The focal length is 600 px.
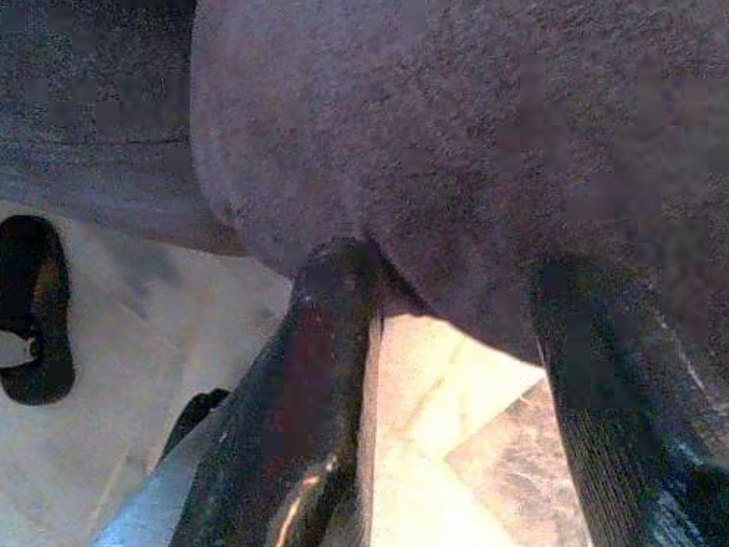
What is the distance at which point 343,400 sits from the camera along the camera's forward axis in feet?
0.208

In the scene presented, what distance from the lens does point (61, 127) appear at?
220mm

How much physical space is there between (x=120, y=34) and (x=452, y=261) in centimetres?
15.8

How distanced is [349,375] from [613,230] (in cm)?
5.7

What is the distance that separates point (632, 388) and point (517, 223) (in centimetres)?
4.5

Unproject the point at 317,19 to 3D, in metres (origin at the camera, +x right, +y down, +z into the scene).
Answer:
(-0.009, -0.048, 0.111)

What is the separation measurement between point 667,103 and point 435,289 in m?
0.052

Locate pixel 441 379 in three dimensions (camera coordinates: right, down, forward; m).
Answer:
(0.076, 0.105, 0.597)

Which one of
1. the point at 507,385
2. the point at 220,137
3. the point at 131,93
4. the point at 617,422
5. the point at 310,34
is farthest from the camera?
the point at 507,385

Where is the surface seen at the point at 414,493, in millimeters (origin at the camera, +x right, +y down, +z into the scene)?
(49, 213, 594)

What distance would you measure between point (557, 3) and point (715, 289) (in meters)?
0.053

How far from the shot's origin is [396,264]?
116mm

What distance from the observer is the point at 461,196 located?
105 mm

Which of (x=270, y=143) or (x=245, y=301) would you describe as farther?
(x=245, y=301)

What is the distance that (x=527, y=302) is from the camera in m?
0.109

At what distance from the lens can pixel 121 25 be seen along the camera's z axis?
203mm

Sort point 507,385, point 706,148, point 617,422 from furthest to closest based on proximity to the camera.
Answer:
1. point 507,385
2. point 706,148
3. point 617,422

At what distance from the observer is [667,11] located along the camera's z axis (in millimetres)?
83

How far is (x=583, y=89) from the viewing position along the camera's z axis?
0.091m

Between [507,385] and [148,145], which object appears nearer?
[148,145]

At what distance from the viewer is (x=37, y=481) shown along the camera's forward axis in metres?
0.648

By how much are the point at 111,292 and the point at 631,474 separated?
66.0 cm

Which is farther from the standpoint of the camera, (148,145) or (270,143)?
(148,145)
